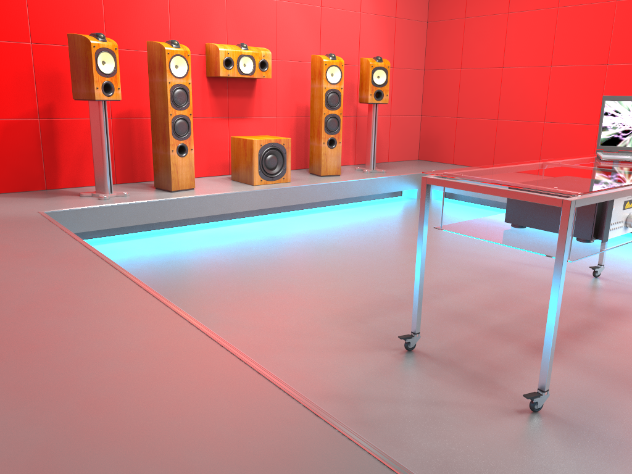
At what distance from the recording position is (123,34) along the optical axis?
405 cm

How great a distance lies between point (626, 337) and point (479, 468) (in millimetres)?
1208

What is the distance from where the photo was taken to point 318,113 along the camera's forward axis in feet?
15.7

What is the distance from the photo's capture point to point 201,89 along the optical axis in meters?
4.52

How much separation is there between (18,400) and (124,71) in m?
3.35

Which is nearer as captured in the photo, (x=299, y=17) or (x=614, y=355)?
(x=614, y=355)

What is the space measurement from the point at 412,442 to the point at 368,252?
194 centimetres

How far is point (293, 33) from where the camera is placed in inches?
195

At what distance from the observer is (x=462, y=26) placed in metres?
5.65

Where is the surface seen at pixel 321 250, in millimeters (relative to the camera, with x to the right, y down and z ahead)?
(37, 88, 3452)

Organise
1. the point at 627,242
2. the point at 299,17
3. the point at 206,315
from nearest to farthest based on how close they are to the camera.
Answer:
1. the point at 627,242
2. the point at 206,315
3. the point at 299,17

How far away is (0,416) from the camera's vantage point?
3.94 ft

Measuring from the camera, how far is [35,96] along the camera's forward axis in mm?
3772

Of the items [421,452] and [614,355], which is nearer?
[421,452]

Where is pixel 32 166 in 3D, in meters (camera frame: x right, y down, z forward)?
(-2.00, -0.49, 3.85)

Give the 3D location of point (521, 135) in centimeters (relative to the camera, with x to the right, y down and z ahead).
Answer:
(200, -98, 531)

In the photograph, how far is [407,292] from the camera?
2739 mm

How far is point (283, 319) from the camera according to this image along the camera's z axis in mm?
2383

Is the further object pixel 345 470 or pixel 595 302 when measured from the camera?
pixel 595 302

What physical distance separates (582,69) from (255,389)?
15.1 feet

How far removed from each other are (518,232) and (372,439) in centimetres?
93

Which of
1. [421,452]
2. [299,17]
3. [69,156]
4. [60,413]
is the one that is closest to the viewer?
[60,413]

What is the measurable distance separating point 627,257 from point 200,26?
140 inches
